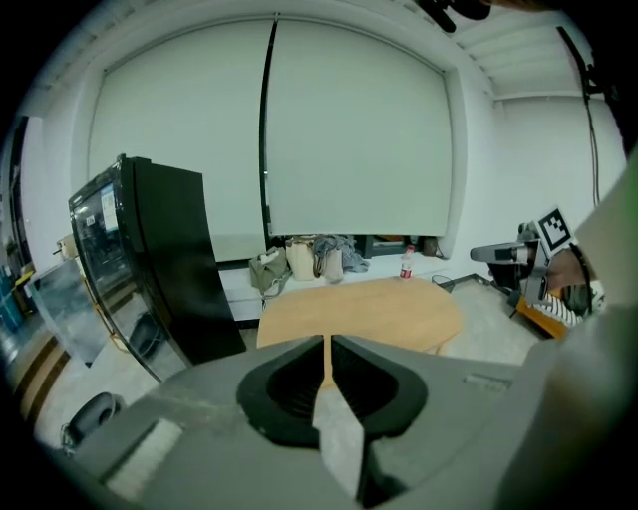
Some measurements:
point (296, 230) minus point (259, 207) depth = 20.4 cm.
depth reading for point (302, 281) = 97.4 cm.
estimated depth of point (240, 280) = 97.9 cm.
distance from camera to point (310, 291) = 77.4 cm.
